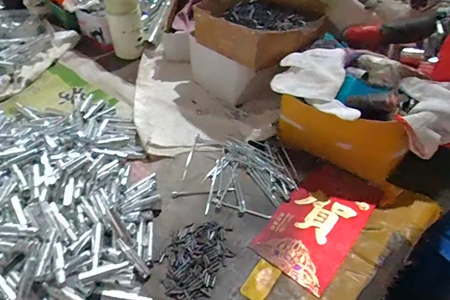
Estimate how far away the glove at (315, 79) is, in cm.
44.2
